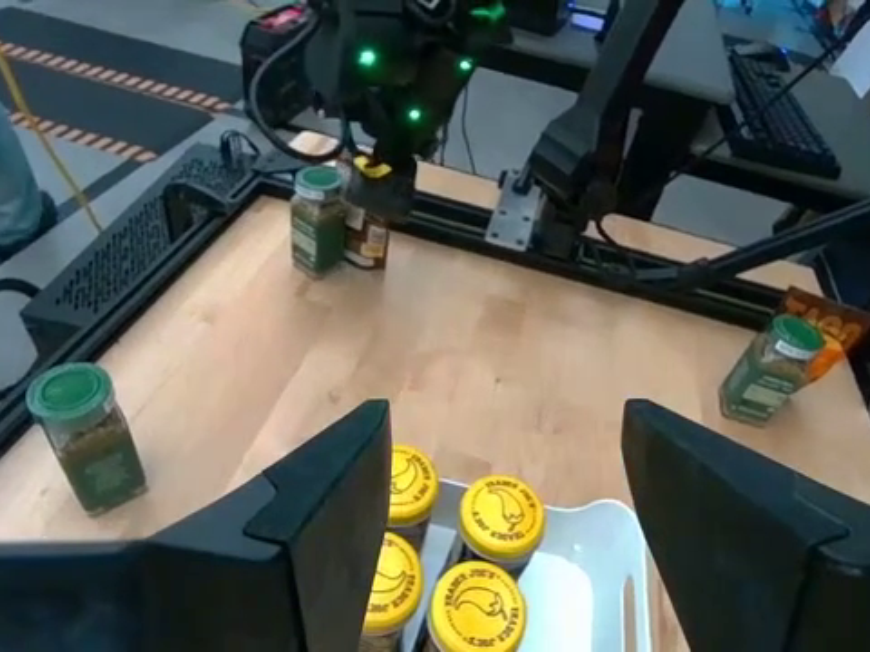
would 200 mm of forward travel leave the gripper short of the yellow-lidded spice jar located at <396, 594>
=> no
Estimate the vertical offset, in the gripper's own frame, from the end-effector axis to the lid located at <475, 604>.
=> 171 mm down
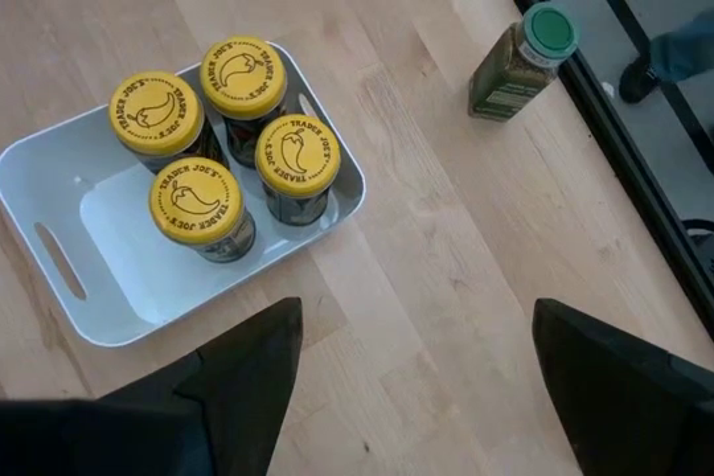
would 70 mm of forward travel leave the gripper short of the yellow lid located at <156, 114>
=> yes
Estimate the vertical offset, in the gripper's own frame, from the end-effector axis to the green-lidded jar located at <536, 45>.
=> 79 mm up
